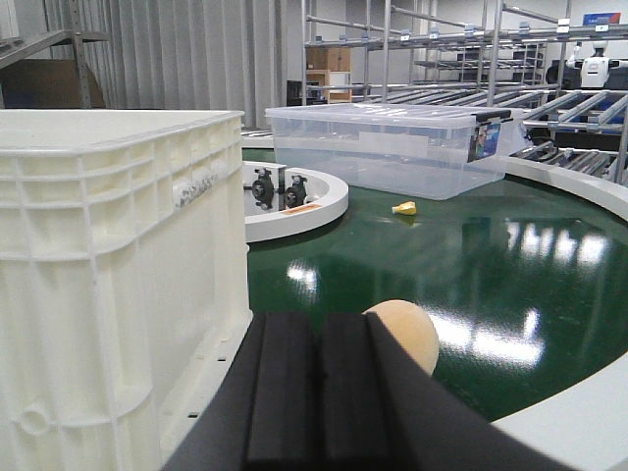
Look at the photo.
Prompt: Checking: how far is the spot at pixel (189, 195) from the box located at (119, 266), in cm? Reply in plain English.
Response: Around 11.0 centimetres.

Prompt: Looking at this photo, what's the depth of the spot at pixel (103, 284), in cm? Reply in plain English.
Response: Close to 25.2 centimetres.

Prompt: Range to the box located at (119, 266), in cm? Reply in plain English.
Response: That's 26.0 centimetres.

